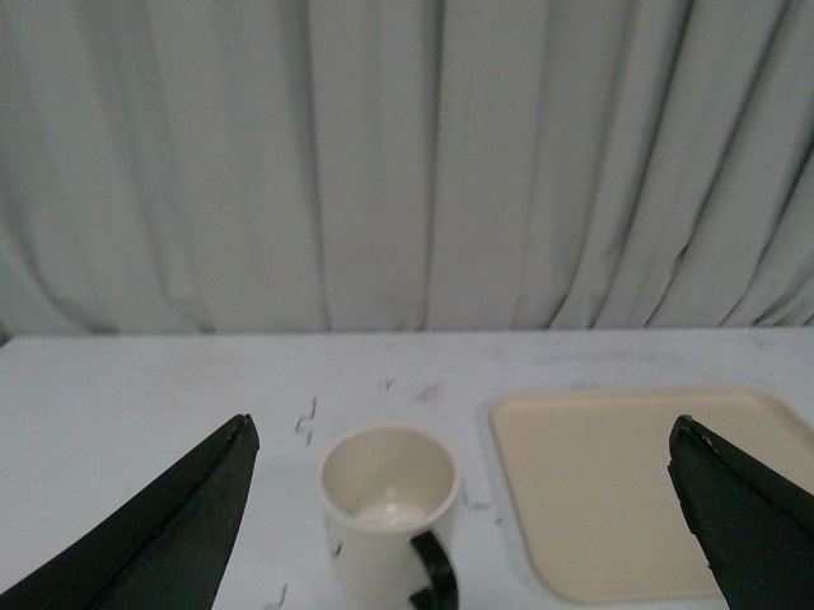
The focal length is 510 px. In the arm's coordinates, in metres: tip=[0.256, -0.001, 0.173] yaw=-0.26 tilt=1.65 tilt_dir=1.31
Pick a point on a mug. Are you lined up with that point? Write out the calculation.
Mug: at (384, 510)
Spot straight below the gripper: below the picture
Offset right in the picture: about -0.019 m
Offset up in the picture: about 0.212 m
Picture right, in the arm's axes = (cos(yaw), sin(yaw)) = (cos(-0.26), sin(-0.26)) = (0.966, -0.257)
Picture up, in the arm's axes = (-sin(yaw), cos(yaw)) = (0.257, 0.966)
Move = offset right * picture right + offset up * picture up = -0.019 * (0.966, -0.257) + 0.212 * (0.257, 0.966) = (0.036, 0.210) m
Target = tip + move = (0.256, -0.001) + (0.036, 0.210) = (0.292, 0.209) m
Distance to move = sqrt(0.036^2 + 0.210^2) = 0.213 m
Lined up (within 0.02 m)? 0.213 >= 0.02, so no
